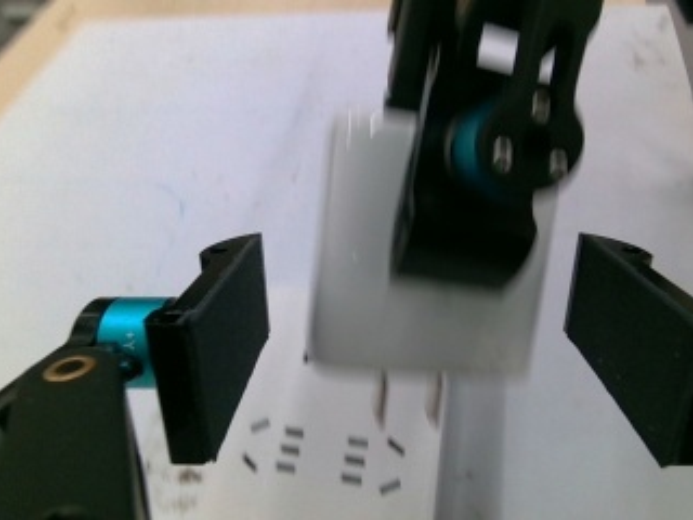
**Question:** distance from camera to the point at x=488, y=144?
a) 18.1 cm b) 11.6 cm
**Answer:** b)

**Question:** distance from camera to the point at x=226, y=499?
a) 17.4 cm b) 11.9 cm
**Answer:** a)

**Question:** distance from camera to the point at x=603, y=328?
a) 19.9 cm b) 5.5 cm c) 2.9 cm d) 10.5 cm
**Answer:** d)

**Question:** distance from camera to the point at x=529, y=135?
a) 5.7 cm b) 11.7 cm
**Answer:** b)

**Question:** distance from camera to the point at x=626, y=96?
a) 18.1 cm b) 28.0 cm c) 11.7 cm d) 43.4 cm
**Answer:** b)

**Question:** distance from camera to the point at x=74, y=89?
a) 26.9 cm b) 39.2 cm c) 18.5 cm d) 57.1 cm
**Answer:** b)

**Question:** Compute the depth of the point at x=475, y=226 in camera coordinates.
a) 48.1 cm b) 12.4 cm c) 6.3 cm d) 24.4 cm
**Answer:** b)

